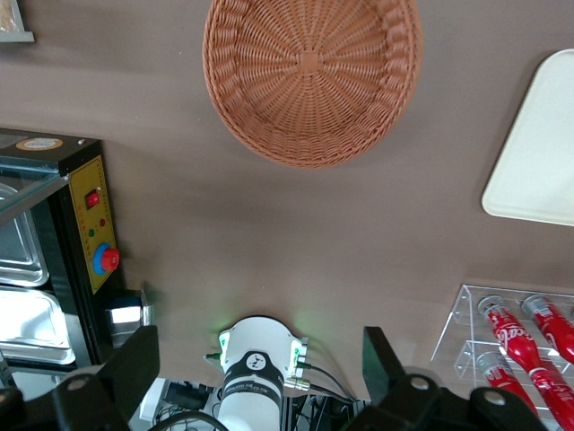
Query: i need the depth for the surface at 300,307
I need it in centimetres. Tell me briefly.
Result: Roughly 75.6 centimeters.
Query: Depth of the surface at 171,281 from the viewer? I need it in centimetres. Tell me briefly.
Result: Depth: 74.3 centimeters.
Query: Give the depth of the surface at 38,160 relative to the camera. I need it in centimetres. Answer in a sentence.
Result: The depth is 49.0 centimeters.
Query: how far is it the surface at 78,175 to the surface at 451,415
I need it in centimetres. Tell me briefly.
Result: Looks like 59.1 centimeters.
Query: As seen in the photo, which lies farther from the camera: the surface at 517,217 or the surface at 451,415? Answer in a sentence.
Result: The surface at 517,217 is farther.
